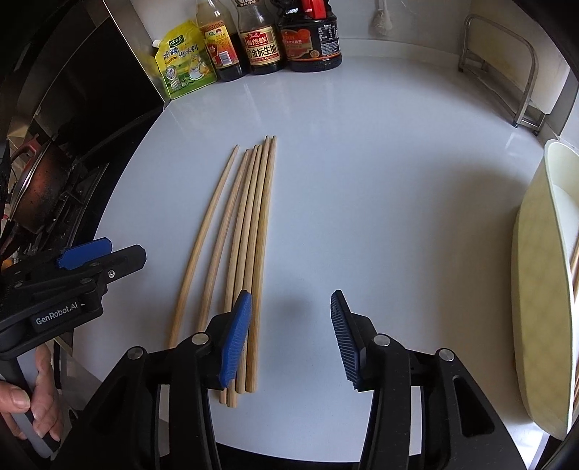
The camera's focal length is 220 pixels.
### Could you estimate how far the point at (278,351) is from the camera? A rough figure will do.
Approx. 5in

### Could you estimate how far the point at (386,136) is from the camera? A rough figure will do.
Approx. 8in

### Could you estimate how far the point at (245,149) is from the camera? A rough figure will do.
Approx. 9in

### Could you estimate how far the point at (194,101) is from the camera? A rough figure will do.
Approx. 13in

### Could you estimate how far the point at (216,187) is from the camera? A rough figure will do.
Approx. 8in

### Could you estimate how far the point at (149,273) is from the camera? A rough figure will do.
Approx. 7in

